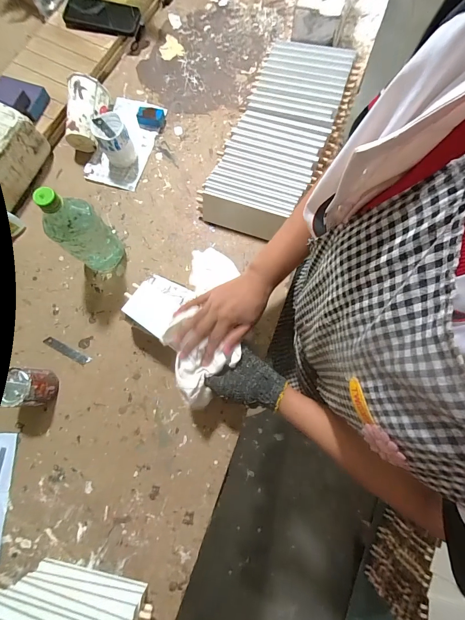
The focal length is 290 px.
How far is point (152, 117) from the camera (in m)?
0.65
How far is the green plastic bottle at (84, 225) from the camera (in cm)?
50.2
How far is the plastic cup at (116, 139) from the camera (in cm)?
61.3
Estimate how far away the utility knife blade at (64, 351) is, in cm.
55.6
